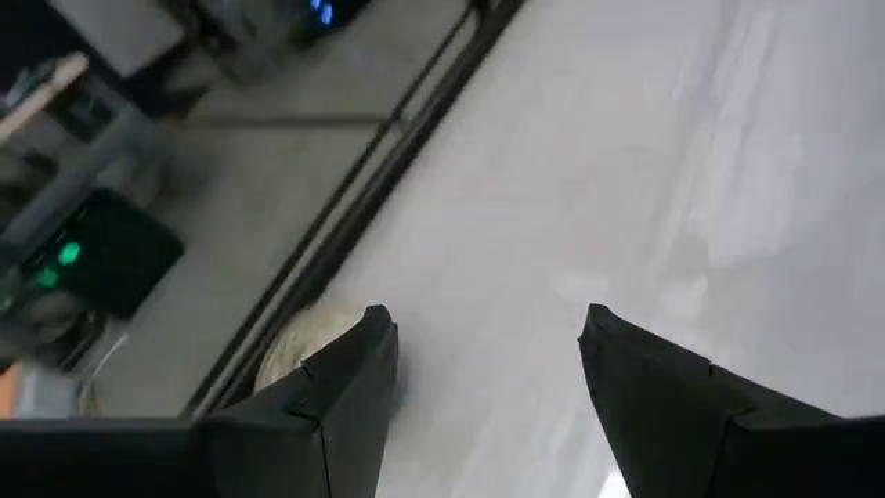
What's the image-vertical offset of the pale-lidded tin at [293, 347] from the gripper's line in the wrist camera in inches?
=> Move 5.6 inches down.
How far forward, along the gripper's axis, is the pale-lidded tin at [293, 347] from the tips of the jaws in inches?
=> Something like 8.6 inches.
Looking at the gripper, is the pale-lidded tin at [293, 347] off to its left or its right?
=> Left, judging by the image.
